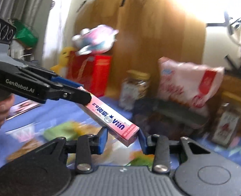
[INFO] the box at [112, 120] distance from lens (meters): 0.15
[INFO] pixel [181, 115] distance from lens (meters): 0.30
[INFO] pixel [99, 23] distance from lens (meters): 0.63
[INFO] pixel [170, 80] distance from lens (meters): 0.42
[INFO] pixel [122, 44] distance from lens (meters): 0.58
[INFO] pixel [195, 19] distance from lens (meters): 0.37
